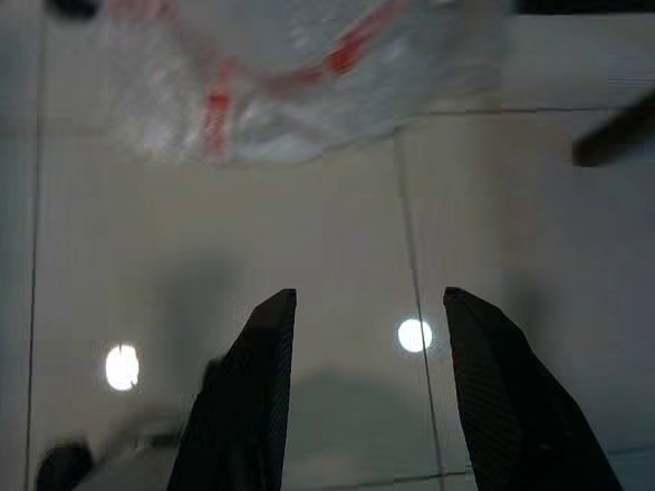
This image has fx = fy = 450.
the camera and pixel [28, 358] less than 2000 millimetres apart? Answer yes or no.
yes
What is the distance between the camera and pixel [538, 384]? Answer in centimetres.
7.6 centimetres
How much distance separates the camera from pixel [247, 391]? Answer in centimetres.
7.4 centimetres
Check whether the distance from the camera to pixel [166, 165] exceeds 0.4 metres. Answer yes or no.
yes
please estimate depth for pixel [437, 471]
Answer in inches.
25.8 inches
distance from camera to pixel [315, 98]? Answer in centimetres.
67.7 centimetres
